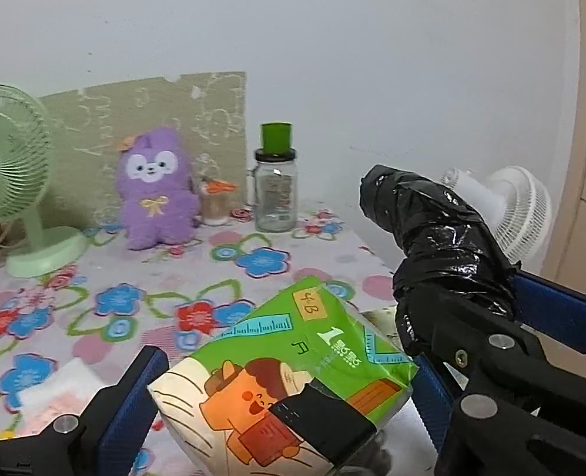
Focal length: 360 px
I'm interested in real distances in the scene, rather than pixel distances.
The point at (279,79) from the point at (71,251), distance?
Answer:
roughly 19.8 inches
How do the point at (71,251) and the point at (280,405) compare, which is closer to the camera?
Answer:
Pretty sure it's the point at (280,405).
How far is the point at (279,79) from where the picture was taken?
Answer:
Looks like 26.2 inches.
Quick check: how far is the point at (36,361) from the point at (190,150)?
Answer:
Around 18.9 inches, point to point.
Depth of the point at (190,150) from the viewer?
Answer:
Its depth is about 26.6 inches.
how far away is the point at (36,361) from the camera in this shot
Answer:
That's 12.7 inches.
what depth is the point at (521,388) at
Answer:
I'd say 2.3 inches.
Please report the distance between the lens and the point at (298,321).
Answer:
Roughly 4.4 inches from the viewpoint.
